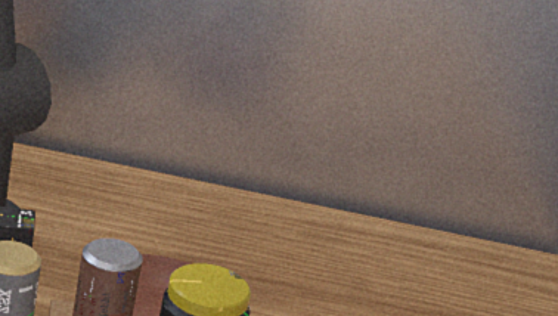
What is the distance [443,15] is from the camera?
4.922 feet

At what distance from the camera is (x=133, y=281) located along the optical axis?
110.5 cm

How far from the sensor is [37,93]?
1.260 m

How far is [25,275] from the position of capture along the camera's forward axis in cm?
105.4

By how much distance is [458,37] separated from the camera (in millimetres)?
1510
